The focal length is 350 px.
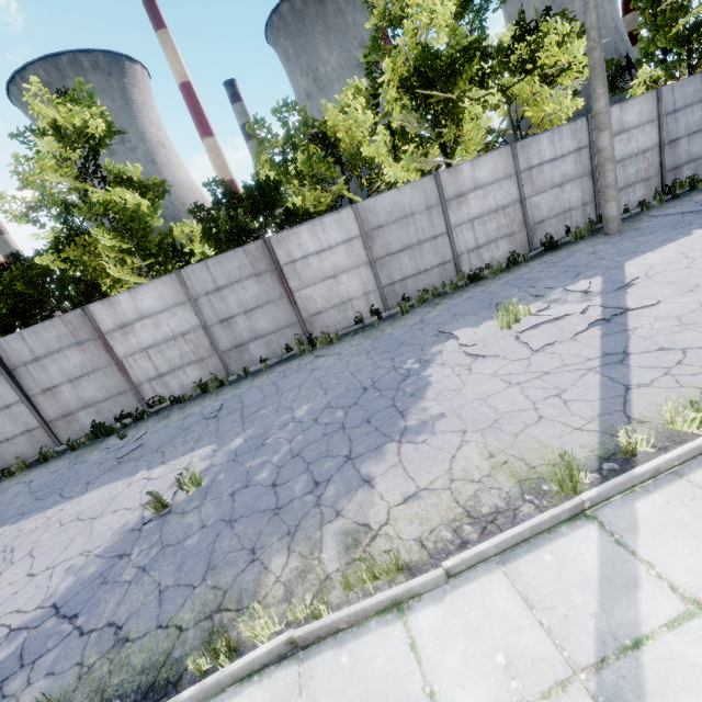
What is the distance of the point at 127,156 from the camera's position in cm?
6475

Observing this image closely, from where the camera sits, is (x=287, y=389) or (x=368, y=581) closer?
(x=368, y=581)

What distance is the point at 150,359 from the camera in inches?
443

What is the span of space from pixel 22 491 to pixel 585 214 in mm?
19566

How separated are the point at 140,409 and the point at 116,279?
527 centimetres

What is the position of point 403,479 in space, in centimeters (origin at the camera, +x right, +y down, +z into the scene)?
(70, 173, 470)

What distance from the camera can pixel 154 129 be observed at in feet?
225

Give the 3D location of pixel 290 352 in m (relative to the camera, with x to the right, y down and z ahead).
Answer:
(-2.01, 0.05, 11.56)

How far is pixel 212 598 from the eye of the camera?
13.3ft

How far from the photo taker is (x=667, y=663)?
2.33 m

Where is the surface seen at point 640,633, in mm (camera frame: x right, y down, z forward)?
(2063, 2016, 2506)

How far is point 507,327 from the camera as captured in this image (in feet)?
25.5

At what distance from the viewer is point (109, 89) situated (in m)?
62.5

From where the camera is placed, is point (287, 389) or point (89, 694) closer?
point (89, 694)

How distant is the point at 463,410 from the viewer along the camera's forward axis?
18.5 ft

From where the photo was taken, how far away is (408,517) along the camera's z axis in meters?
4.12

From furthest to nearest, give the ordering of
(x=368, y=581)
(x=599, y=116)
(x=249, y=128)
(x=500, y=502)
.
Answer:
1. (x=249, y=128)
2. (x=599, y=116)
3. (x=500, y=502)
4. (x=368, y=581)

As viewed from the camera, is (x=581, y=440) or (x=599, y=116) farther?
(x=599, y=116)

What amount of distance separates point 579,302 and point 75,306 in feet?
53.6

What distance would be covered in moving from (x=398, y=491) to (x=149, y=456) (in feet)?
21.6

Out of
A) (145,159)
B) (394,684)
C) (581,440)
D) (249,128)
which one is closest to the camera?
(394,684)

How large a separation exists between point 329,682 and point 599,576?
240 centimetres

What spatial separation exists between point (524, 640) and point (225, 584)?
10.6 ft
